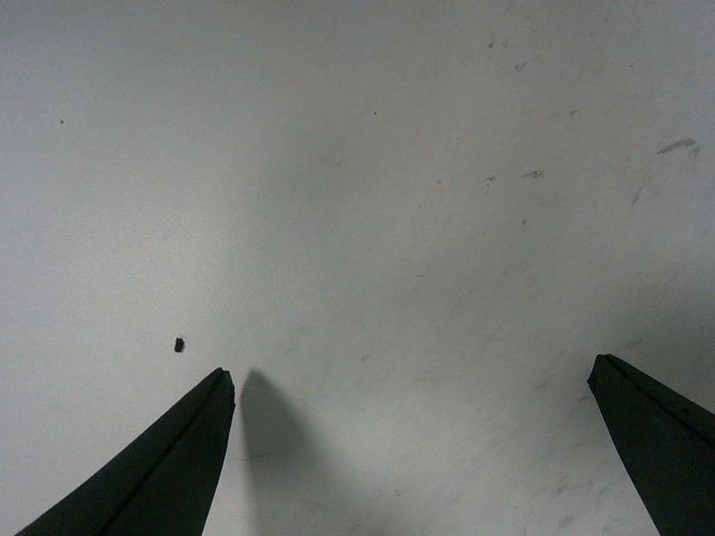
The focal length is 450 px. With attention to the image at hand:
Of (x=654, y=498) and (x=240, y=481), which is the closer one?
(x=654, y=498)

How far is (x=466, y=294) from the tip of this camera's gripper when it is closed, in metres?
0.026

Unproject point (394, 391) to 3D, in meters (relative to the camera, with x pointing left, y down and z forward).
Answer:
(-0.009, 0.028, 0.104)

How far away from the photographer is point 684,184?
107 millimetres

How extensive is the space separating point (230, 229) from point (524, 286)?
0.073 meters

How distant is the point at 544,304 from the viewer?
104mm

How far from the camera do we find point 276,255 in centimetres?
11.1

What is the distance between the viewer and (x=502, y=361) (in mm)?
103

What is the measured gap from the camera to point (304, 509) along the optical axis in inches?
4.07

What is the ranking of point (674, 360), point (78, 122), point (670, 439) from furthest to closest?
point (78, 122) > point (674, 360) > point (670, 439)

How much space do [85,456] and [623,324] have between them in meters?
0.135

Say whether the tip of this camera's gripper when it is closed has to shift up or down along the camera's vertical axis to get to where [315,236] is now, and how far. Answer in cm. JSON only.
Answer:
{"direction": "up", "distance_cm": 3.2}

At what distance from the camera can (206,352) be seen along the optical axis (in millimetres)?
109

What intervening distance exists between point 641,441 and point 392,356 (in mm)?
52

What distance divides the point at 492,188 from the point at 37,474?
0.446ft

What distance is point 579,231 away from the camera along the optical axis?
10.7 centimetres

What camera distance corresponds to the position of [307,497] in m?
0.103

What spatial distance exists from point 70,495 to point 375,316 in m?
0.066

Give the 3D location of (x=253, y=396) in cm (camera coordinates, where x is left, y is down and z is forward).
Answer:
(2.5, 3.0, 10.7)

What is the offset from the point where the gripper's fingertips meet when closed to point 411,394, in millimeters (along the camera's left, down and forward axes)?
(-5, 6, 3)

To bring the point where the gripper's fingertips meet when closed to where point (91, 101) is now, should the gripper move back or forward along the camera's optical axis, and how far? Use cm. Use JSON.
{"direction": "forward", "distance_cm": 2.5}

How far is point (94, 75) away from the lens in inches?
4.97

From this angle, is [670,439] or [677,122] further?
[677,122]

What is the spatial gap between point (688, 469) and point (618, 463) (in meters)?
0.029

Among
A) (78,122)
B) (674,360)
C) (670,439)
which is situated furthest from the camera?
(78,122)

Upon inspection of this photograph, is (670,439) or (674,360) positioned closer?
(670,439)

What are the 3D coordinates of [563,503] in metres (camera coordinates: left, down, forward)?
(-0.046, 0.052, 0.099)
